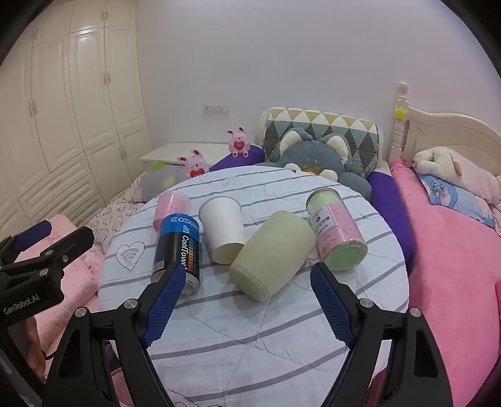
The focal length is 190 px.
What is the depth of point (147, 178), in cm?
121.9
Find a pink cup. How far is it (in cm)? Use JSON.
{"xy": [171, 201], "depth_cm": 32.5}
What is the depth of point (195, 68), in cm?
116.2
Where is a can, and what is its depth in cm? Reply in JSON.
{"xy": [178, 243], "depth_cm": 23.7}
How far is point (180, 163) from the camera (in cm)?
129.2
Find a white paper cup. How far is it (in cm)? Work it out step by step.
Position in the image: (219, 213)
Opposite edges: (205, 236), (242, 223)
Size in the image = √((242 - 205)² + (236 - 223)²) = 39 px
Actual size ≈ 5.9 cm
Depth = focal length · actual size / size in the image = 190 · 5.9 / 39 = 28.7 cm
